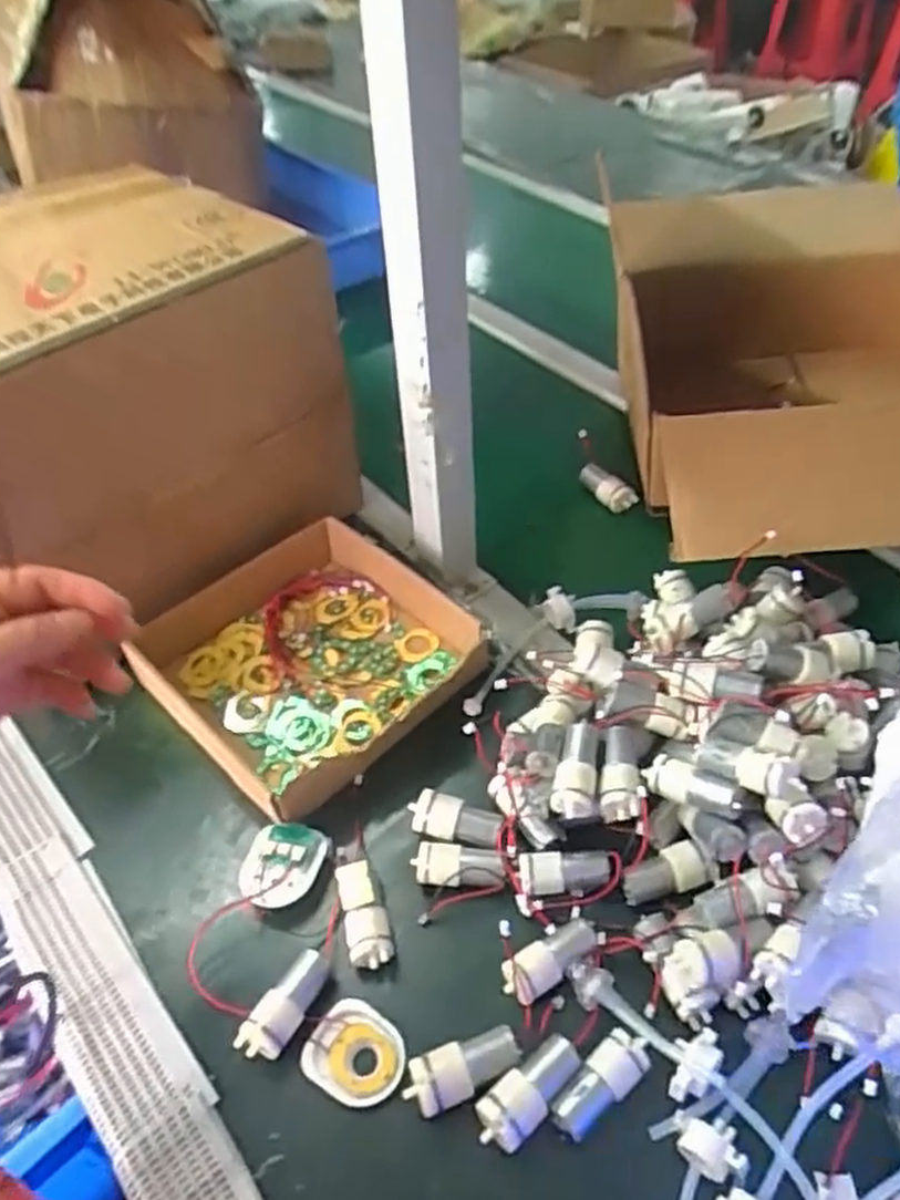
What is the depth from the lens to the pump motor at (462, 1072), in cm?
48.9
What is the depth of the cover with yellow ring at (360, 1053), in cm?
50.6
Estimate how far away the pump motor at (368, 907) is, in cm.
56.1
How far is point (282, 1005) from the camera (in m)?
0.50
